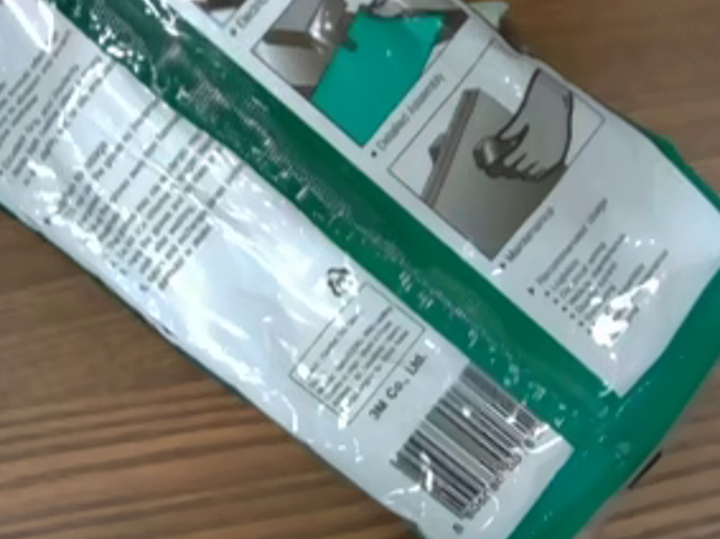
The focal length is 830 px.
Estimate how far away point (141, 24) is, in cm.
21.4
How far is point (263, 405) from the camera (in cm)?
22.9
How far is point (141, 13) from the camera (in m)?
0.214
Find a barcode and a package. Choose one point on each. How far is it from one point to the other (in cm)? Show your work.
Barcode: at (466, 446), depth ≈ 23.2 cm
Package: at (123, 13), depth ≈ 21.4 cm
Offset across the image ≈ 14.8 cm
Depth offset = 23.2 - 21.4 = 1.8 cm
Distance = sqrt(offset across the image^2 + depth offset^2) = sqrt(14.8^2 + 1.8^2) = 14.9 cm
